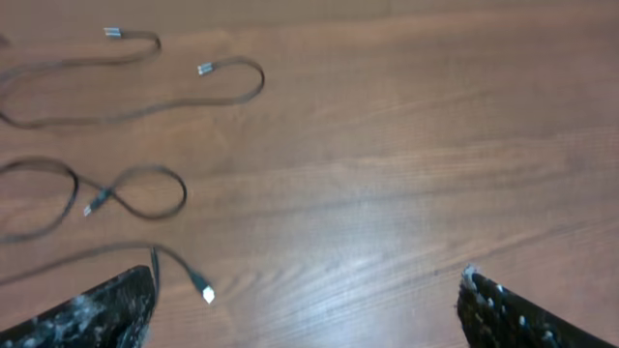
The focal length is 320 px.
camera to pixel (448, 188) distance pls
In centimeters, please. Number only.
Answer: 50.8
From the viewpoint of this shot, is pixel (509, 246) under 70 cm away? Yes or no?
Answer: Yes
what depth is pixel (179, 159) at
In centimeters, please. Number only.
Answer: 52.3
Does the gap between the lens and pixel (428, 208) exceed 93 cm? Yes or no?
Answer: No
Under 70 cm from the camera, pixel (565, 169)? Yes or no?
Answer: Yes
What's the depth to pixel (587, 208) (centimeters)? Number only.
Answer: 49.4
